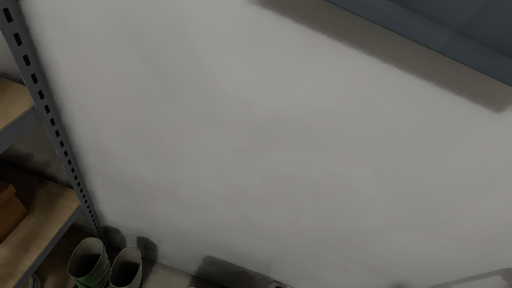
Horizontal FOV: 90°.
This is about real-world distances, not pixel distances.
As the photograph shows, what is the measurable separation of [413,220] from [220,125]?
0.434 m

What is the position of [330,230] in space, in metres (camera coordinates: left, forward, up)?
(-0.183, 0.630, -0.213)

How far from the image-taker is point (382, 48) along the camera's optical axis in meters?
0.301

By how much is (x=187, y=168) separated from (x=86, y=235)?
2.800 ft

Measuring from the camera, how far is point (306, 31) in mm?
307

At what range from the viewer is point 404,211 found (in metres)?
0.509

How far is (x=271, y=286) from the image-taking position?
1043mm

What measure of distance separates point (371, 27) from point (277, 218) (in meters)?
0.488

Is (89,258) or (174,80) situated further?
(89,258)

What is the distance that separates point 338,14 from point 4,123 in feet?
1.814

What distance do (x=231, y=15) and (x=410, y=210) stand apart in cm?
47.9

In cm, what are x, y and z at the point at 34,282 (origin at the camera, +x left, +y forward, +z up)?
(78.8, 91.2, -49.3)

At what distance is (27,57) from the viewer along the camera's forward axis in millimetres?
419

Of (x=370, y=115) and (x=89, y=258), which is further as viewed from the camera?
(x=89, y=258)

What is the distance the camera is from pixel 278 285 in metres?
1.012

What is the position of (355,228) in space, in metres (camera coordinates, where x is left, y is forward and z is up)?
(-0.232, 0.596, -0.197)

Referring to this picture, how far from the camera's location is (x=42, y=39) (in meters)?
0.411

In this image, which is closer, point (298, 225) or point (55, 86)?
point (55, 86)

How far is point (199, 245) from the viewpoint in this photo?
922 mm

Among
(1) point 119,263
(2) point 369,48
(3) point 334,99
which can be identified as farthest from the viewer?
(1) point 119,263

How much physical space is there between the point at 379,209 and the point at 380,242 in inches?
5.72

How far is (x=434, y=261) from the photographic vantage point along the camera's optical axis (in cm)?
62.0

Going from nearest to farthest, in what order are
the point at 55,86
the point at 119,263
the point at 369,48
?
the point at 369,48 → the point at 55,86 → the point at 119,263
